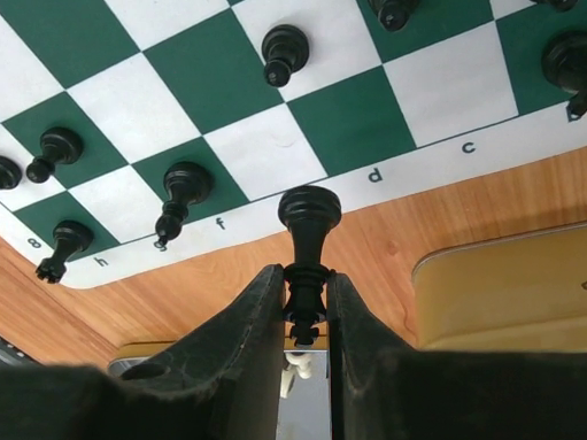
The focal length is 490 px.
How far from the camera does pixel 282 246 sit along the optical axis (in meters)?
0.23

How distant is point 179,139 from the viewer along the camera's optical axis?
196mm

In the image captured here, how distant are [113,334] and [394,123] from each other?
222mm

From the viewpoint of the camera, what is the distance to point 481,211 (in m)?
0.20

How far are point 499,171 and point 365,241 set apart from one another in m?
0.07

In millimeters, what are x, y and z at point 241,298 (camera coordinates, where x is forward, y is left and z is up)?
(115, 12, -18)

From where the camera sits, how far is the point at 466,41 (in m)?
0.15

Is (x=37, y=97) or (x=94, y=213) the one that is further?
(x=94, y=213)

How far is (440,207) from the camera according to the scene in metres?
0.20

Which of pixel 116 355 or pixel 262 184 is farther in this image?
pixel 116 355

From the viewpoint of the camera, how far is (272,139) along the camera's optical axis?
0.19 meters

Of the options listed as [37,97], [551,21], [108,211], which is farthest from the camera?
[108,211]

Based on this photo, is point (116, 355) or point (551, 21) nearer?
point (551, 21)

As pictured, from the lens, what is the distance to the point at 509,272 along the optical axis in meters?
0.20

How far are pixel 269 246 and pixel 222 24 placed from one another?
0.11 m

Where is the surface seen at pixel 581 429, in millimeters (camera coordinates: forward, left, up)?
(30, -18, -13)

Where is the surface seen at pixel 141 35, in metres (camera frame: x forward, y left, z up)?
(0.168, 0.051, 0.062)

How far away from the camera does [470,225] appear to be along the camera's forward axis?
0.21 meters

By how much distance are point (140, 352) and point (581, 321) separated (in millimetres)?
242

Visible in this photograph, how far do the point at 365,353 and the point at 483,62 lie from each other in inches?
4.61

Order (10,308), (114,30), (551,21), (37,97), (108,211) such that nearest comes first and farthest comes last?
(551,21) → (114,30) → (37,97) → (108,211) → (10,308)

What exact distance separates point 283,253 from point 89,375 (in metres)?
0.20

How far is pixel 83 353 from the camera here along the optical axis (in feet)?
1.07
